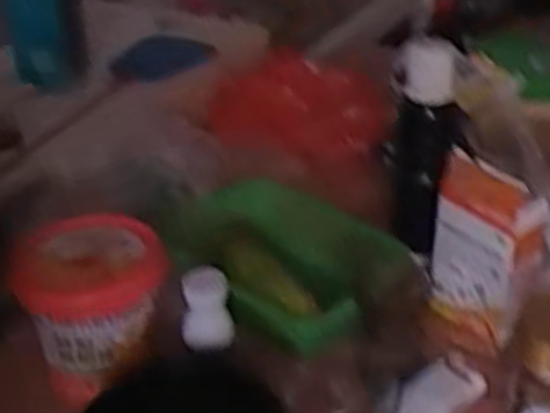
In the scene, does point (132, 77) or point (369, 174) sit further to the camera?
point (132, 77)

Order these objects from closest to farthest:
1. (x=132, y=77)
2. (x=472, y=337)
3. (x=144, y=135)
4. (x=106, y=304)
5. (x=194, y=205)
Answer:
(x=106, y=304) → (x=472, y=337) → (x=194, y=205) → (x=144, y=135) → (x=132, y=77)

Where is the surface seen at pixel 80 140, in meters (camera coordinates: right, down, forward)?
(-0.239, -0.081, 1.041)

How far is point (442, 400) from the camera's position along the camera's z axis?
0.766 metres

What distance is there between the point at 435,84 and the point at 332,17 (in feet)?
2.692

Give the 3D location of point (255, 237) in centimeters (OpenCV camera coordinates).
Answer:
(-2.1, 3.4, 94.2)

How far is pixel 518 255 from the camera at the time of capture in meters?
0.799

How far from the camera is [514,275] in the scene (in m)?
0.794

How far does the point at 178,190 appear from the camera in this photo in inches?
39.77

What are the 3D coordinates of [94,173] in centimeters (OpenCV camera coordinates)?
(-21.9, -4.0, 102.9)

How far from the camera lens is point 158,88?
112.1cm

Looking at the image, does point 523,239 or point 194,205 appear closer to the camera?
point 523,239

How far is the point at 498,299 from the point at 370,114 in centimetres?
36.4

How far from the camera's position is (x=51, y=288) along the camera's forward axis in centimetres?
74.1

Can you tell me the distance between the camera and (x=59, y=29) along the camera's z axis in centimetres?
113.5

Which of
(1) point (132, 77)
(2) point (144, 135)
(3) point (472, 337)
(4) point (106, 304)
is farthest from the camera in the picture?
(1) point (132, 77)

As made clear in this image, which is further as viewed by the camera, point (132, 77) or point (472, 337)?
point (132, 77)

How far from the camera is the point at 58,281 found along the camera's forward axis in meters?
0.750

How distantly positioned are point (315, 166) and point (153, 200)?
8.46 inches

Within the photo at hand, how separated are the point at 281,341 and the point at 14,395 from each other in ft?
0.808

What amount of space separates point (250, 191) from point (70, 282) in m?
0.281

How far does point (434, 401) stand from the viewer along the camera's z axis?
763mm

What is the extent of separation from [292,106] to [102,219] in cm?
35.8
